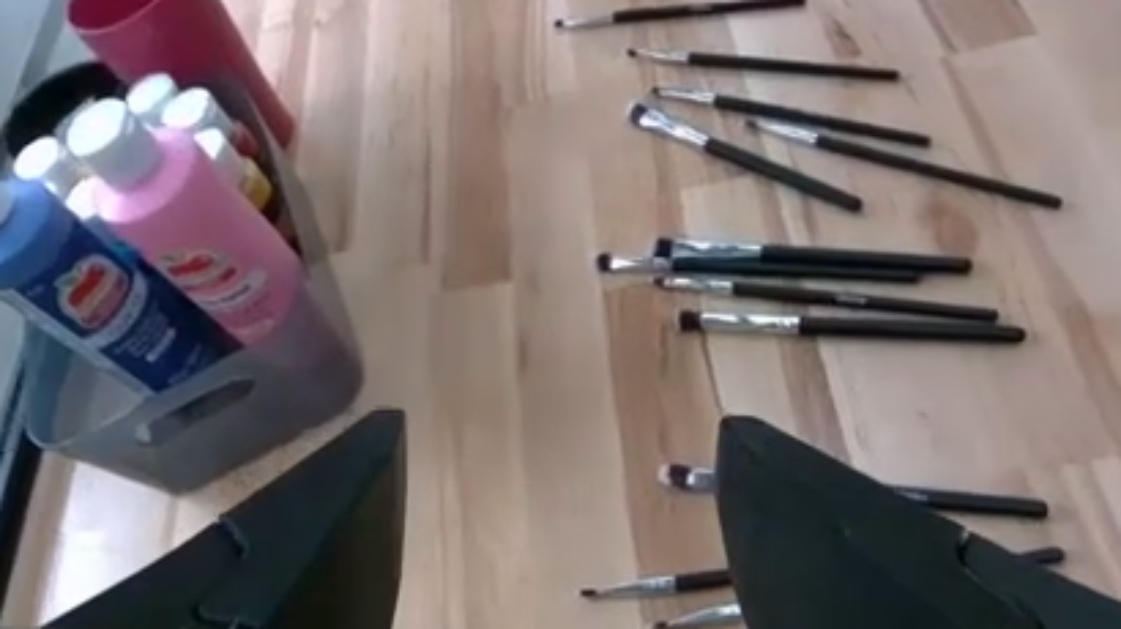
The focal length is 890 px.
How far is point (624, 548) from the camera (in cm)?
35.4
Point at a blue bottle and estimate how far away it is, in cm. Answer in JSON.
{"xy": [99, 299], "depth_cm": 36.0}
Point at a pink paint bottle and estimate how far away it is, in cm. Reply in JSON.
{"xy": [170, 209], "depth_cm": 34.8}
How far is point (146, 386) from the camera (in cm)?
38.6
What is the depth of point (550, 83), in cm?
50.8
